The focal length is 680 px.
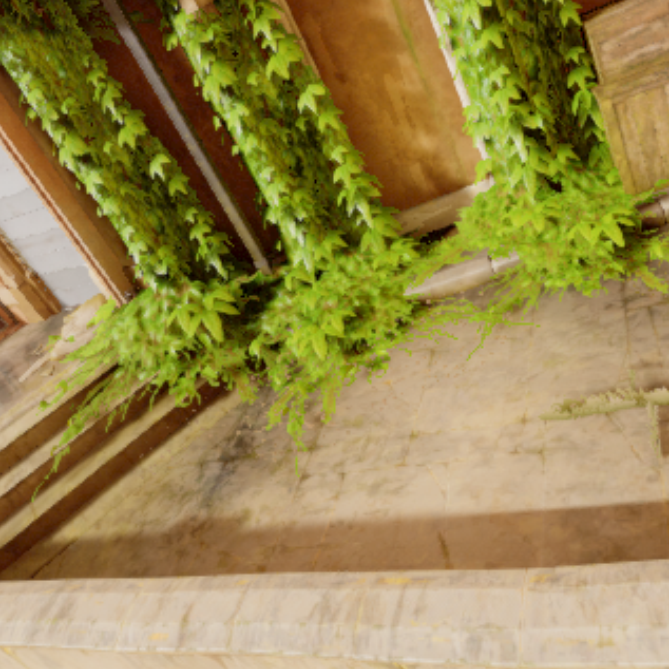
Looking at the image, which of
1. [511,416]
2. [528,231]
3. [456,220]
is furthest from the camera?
[456,220]

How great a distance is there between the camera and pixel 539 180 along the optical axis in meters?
6.25

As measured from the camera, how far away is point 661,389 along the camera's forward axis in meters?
4.29

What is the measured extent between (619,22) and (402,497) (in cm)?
417

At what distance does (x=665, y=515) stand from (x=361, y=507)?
1.91 m

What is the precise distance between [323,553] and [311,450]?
3.47 ft

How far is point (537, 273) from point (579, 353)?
112cm

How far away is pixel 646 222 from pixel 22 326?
26.8 feet

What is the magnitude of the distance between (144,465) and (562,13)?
214 inches

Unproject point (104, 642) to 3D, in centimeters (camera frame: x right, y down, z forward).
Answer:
(-101, 134, 305)

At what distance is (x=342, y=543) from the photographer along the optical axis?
4.48 m

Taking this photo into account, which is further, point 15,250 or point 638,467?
point 15,250

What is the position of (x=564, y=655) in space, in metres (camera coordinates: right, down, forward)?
(0.71, 0.98, 2.11)

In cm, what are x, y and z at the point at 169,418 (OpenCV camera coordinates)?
(-157, 80, 656)

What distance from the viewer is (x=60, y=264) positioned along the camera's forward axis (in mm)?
8763

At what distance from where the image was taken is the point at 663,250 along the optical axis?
17.7 feet

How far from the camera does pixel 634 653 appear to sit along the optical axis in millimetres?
2020

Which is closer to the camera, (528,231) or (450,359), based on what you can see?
(450,359)

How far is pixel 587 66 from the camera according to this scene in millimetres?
5778

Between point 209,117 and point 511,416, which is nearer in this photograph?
point 511,416

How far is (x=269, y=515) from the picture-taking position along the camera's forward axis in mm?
5016

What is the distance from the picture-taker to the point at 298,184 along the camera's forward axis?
22.1 ft

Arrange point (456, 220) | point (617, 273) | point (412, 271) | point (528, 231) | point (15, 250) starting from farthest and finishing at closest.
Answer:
point (15, 250), point (456, 220), point (412, 271), point (528, 231), point (617, 273)
